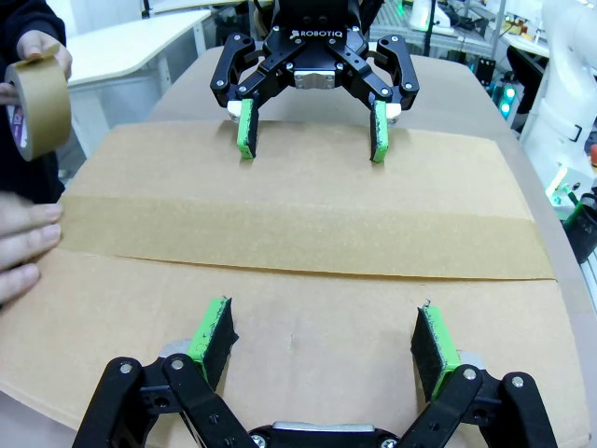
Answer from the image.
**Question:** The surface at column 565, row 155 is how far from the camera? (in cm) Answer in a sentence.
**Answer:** From the look of it, the surface at column 565, row 155 is 51.4 cm from the camera.

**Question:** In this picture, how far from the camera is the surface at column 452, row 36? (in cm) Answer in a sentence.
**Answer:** The range from the camera to the surface at column 452, row 36 is 141.8 cm.

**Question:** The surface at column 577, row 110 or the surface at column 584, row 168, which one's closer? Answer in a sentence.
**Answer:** In this photo, of the surface at column 584, row 168 and the surface at column 577, row 110, the one closer to the camera is the surface at column 577, row 110.

